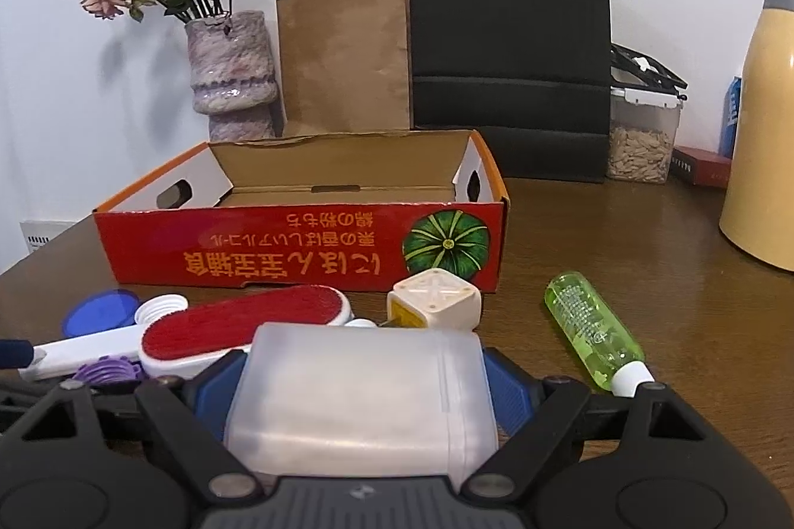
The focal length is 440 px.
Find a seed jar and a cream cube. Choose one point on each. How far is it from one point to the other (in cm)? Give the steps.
Seed jar: at (642, 139), depth ≈ 48.1 cm
Cream cube: at (434, 299), depth ≈ 25.0 cm
Difference across the image ≈ 36.8 cm
Depth difference = 48.1 − 25.0 = 23.1 cm
Straight-line distance = √(difference across the image² + depth difference²) = √(36.8² + 23.1²) = 43.4 cm
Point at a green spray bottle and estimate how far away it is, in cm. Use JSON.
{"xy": [595, 334], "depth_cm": 21.6}
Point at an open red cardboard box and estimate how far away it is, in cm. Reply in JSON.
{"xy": [304, 251], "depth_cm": 31.0}
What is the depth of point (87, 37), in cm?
72.7
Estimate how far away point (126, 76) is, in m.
0.750
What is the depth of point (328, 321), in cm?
24.7
